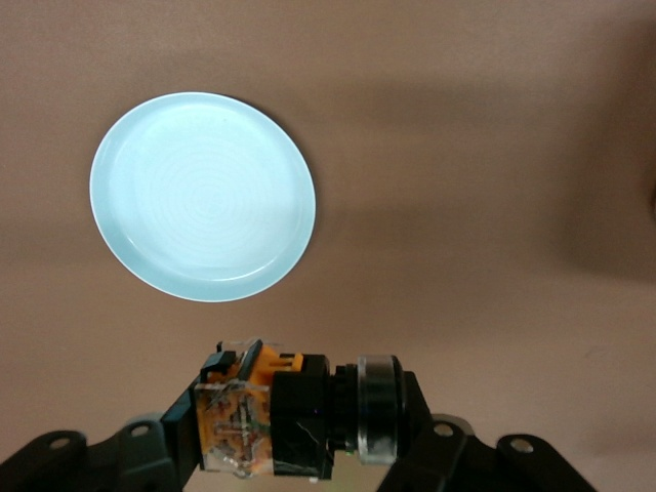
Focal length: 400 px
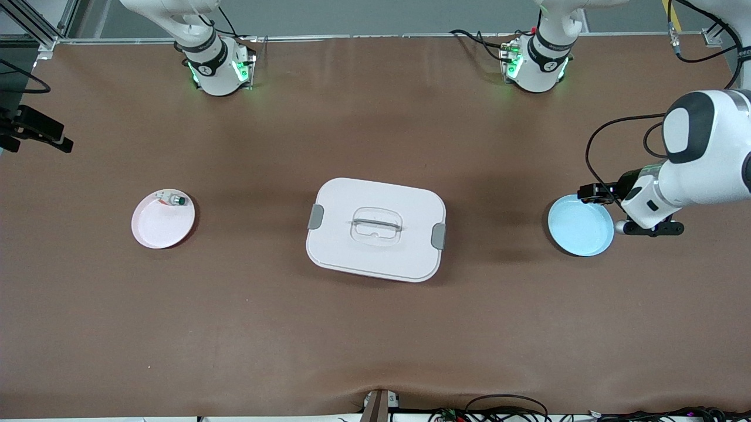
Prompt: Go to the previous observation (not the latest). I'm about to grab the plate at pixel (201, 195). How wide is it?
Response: 7.3 inches

